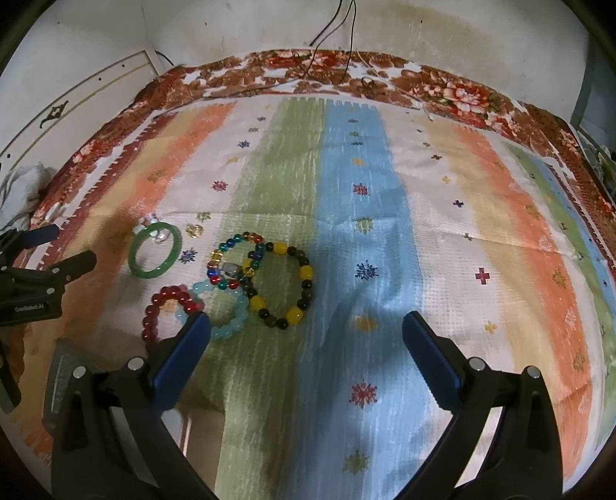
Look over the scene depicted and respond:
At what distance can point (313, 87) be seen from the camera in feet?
1.81

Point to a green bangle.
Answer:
(155, 250)

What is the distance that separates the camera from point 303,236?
24.8cm

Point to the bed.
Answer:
(481, 239)

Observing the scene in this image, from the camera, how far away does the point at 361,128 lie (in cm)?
40.4

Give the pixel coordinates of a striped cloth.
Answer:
[358,231]

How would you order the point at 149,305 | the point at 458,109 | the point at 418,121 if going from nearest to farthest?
the point at 149,305, the point at 418,121, the point at 458,109

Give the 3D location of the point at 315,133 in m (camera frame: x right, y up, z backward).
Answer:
(0.014, 0.206, -0.388)

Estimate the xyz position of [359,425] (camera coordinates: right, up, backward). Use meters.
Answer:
(0.037, -0.129, -0.134)

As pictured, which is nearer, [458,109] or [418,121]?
[418,121]

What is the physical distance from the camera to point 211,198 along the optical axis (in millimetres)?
287

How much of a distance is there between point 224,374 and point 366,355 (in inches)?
4.56

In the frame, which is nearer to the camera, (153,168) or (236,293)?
(236,293)

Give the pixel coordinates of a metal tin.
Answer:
(58, 389)

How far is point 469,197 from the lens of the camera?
0.29 meters

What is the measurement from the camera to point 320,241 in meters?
0.24

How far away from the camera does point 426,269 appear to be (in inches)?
8.54

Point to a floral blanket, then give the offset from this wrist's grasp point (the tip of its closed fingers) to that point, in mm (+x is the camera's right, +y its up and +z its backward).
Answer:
[454,90], offset (491, 565, -414)

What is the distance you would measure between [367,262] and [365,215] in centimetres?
6.3

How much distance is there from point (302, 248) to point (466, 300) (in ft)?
0.59

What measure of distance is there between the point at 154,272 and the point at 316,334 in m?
0.18

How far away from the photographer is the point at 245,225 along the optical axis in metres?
0.26
